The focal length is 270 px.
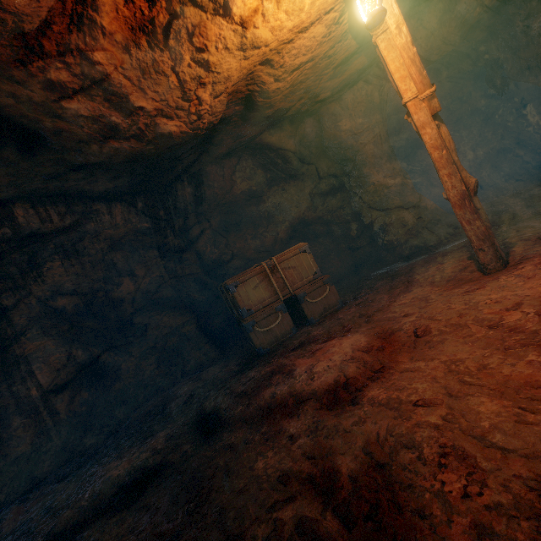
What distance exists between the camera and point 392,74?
4023mm

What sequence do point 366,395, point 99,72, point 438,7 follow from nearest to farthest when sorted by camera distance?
point 366,395, point 99,72, point 438,7

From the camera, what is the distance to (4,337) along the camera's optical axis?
591cm

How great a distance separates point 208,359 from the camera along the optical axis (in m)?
7.00

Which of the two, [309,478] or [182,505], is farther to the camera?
[182,505]

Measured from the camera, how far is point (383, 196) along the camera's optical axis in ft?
26.7

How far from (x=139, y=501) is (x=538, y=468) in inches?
138

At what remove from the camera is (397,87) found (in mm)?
4227

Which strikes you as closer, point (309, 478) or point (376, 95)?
point (309, 478)

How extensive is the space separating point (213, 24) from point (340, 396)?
476 cm

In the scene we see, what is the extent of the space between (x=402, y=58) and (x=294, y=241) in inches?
257

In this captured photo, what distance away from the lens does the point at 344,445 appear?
230 centimetres

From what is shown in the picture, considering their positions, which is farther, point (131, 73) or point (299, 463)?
point (131, 73)

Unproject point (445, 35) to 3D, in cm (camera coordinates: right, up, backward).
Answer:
(429, 574, -662)

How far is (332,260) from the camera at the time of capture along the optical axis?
9.77 meters

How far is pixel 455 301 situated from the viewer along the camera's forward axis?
3.66m

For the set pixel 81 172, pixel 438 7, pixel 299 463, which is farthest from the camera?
pixel 438 7

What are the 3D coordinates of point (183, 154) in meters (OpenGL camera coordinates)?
(-2.23, 2.99, -6.95)

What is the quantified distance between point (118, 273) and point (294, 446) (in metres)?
7.55

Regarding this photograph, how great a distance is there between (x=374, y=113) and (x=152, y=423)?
30.6 feet

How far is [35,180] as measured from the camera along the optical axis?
5242 millimetres

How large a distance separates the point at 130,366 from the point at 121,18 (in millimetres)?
6941

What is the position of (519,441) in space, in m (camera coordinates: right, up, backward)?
(1.42, -0.98, -1.54)
